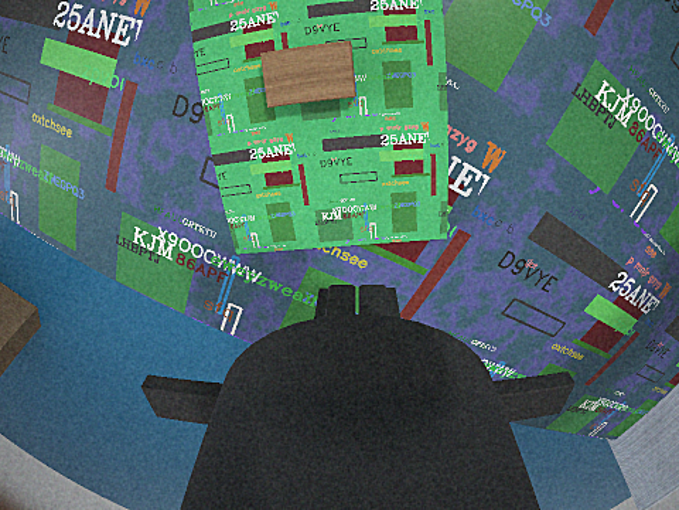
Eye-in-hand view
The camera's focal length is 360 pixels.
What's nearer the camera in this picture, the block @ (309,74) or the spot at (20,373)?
the block @ (309,74)
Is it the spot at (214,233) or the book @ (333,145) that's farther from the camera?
the spot at (214,233)
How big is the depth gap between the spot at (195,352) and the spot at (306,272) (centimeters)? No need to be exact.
roughly 100 cm
